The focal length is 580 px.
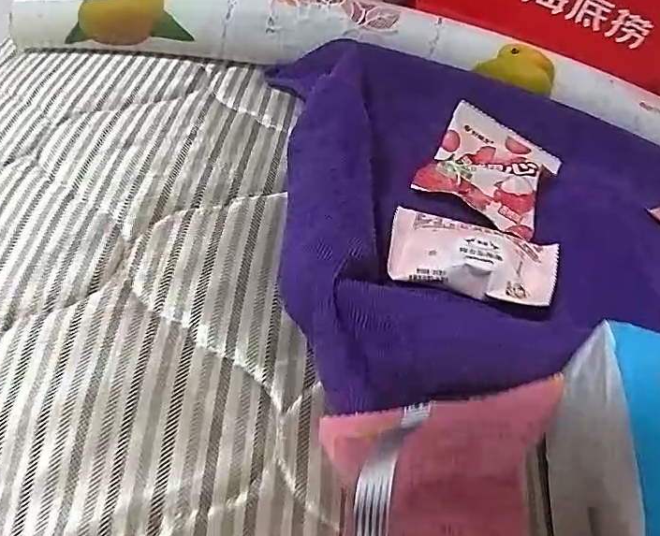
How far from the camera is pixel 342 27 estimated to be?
1.074ft

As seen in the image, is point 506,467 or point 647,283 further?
point 647,283

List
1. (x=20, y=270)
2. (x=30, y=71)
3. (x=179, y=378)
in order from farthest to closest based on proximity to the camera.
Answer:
(x=30, y=71)
(x=20, y=270)
(x=179, y=378)

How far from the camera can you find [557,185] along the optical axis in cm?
33.7

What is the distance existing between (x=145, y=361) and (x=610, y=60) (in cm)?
37.7

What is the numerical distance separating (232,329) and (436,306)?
0.262ft

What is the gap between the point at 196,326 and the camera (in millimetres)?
221

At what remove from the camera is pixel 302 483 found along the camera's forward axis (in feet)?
0.60

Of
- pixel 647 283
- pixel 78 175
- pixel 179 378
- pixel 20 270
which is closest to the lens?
pixel 179 378

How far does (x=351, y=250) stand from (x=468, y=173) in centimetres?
10.8

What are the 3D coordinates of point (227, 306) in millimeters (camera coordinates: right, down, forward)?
(-41, 14, 230)

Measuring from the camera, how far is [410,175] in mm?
301

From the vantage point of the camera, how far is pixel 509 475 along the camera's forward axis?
13.9 cm

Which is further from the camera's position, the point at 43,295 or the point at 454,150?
the point at 454,150

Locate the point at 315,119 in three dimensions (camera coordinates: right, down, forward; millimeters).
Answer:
(-8, -70, 266)

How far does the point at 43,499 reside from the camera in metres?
0.16

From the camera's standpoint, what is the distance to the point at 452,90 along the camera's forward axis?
338mm

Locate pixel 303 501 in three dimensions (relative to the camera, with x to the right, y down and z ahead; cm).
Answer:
(-1.0, 7.6, 17.9)

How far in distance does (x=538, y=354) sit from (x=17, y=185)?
254mm

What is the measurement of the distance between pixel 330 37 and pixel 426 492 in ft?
0.91

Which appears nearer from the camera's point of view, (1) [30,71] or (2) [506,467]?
(2) [506,467]

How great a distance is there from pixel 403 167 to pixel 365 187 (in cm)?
6.0

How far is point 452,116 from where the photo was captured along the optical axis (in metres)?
0.33
